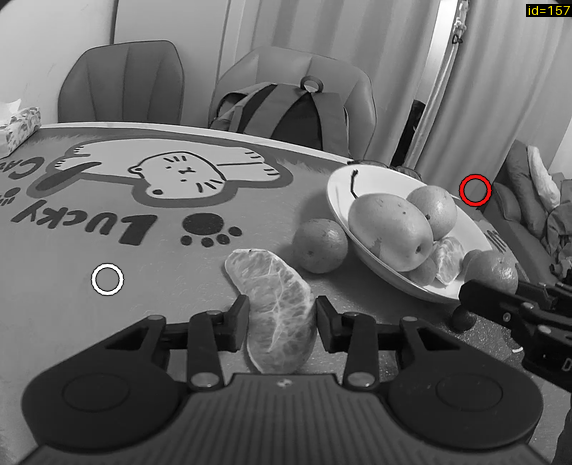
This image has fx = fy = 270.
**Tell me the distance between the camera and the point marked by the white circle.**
0.163 meters

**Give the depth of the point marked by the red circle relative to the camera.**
1.548 meters

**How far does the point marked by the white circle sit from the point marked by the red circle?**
2.100 meters

